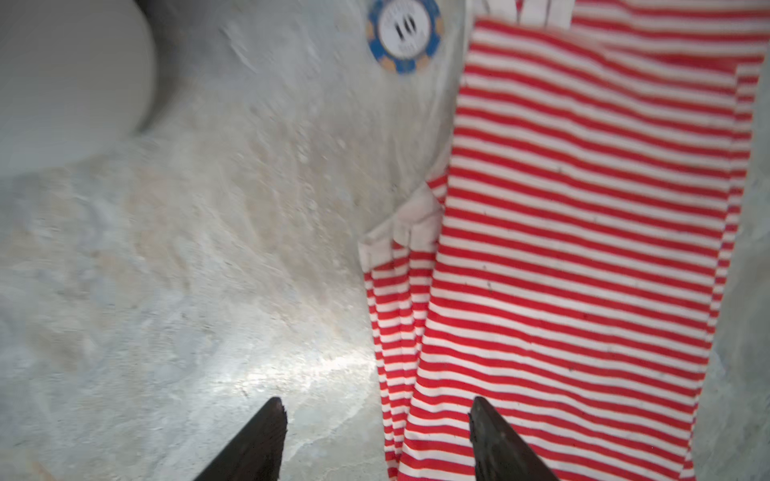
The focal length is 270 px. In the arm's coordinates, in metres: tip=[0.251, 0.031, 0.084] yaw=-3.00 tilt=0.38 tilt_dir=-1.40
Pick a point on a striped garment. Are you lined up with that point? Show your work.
Striped garment: pixel (594, 177)
Spot straight below the gripper: (370, 333)
Gap right in the image ~ 0.124 m
Gap up in the image ~ 0.086 m
Image right, in the arm's axes = (cos(yaw), sin(yaw)) = (cos(-3.00), sin(-3.00)) = (-0.990, -0.141)
Image up, in the arm's axes = (-sin(yaw), cos(yaw)) = (0.141, -0.990)
Move = gap right * image right + gap up * image up = 0.124 * (-0.990, -0.141) + 0.086 * (0.141, -0.990) = (-0.111, -0.103) m
New position = tip + move = (0.251, 0.031) + (-0.111, -0.103) = (0.140, -0.072) m
Distance to move = sqrt((-0.111)**2 + (-0.103)**2) = 0.151 m
Lined up (within 0.02 m)? 0.151 >= 0.02, so no
